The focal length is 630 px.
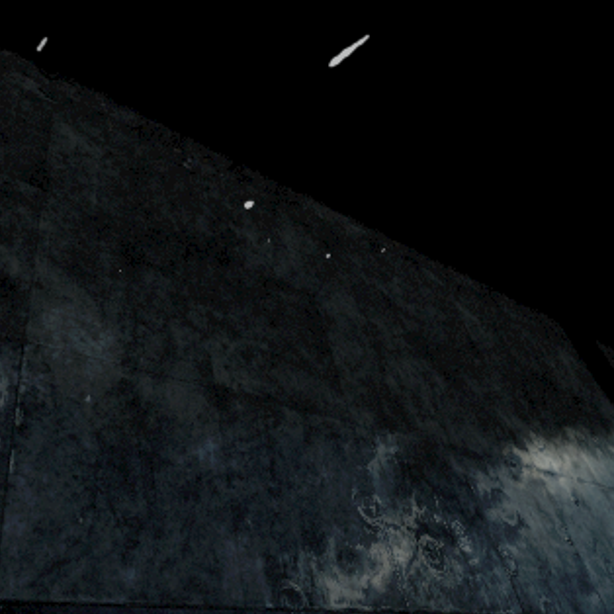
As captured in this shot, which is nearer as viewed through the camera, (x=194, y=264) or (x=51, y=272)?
(x=51, y=272)

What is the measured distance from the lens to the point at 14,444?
9.75 ft

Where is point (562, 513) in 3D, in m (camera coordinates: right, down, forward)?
(2.32, 1.84, 6.23)

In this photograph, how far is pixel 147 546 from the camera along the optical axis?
3.16 metres

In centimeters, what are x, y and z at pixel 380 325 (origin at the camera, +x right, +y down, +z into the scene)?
(68, 15, 608)

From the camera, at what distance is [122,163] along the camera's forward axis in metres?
4.83

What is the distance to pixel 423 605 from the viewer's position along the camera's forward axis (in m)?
4.25

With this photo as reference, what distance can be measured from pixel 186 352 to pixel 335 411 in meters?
1.30

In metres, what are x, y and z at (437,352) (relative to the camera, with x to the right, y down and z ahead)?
(1.30, 0.43, 6.53)

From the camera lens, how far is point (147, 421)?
3.58 metres

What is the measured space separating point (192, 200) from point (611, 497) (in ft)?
17.9

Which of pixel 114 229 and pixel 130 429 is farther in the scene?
pixel 114 229

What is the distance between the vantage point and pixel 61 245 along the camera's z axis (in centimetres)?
389

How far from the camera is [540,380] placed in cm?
796

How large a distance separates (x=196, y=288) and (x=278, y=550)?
1.82 metres

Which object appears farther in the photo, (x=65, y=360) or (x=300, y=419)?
(x=300, y=419)

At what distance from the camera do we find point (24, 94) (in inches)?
177

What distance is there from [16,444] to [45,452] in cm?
15

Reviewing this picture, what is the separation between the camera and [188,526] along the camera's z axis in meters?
3.38

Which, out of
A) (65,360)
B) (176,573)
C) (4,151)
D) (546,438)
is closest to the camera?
(176,573)

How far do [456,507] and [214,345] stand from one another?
7.60ft

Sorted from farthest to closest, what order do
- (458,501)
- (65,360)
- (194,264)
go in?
(458,501) > (194,264) > (65,360)

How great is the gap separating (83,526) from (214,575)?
0.73 metres
